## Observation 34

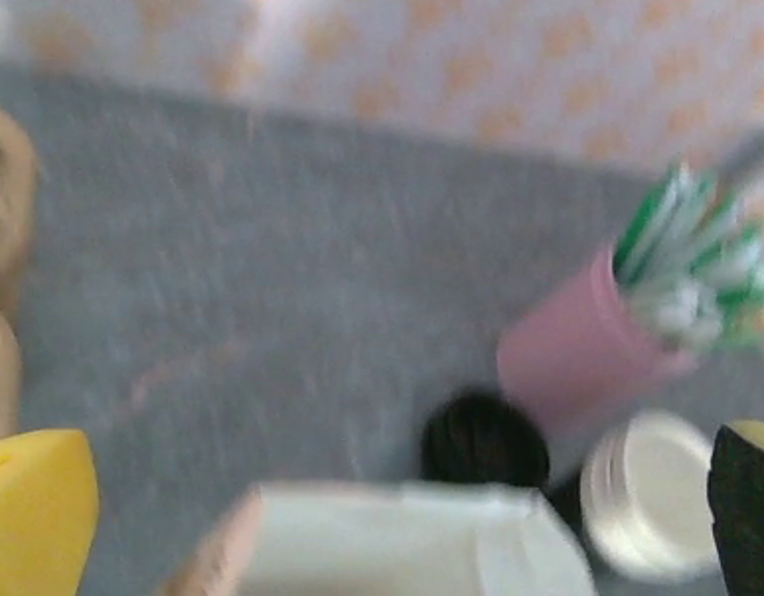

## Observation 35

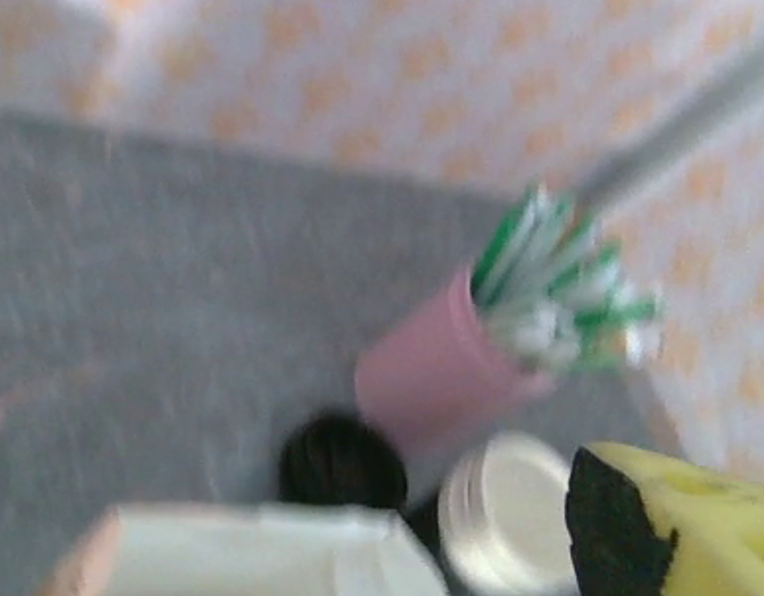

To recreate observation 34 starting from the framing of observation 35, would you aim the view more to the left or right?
left
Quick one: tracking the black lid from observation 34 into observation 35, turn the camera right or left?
left
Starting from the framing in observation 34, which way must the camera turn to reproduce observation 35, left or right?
right
